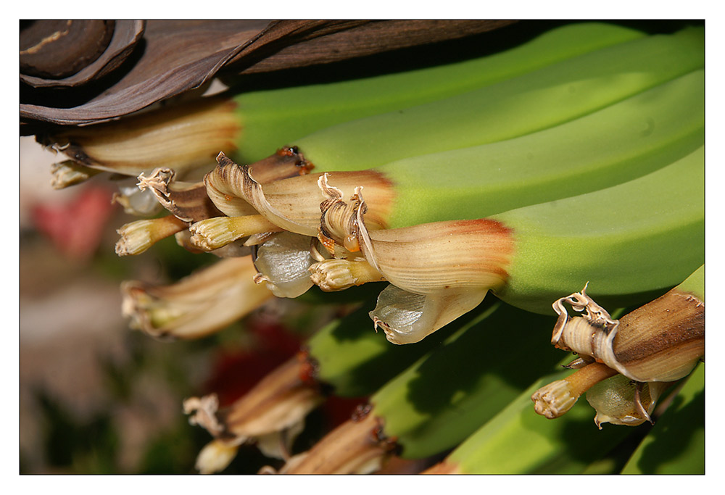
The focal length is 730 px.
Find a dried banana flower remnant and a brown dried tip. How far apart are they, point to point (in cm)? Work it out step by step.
Dried banana flower remnant: pixel (412, 264), depth ≈ 15.5 cm
Brown dried tip: pixel (636, 335), depth ≈ 15.5 cm
Difference in the image plane ≈ 5.0 cm
Depth difference = 15.5 − 15.5 = 0.0 cm
Straight-line distance = √(difference in the image plane² + depth difference²) = √(5.0² + 0.0²) = 5.0 cm
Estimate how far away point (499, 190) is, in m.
0.178
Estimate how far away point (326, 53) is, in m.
0.199
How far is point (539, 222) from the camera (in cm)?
16.6
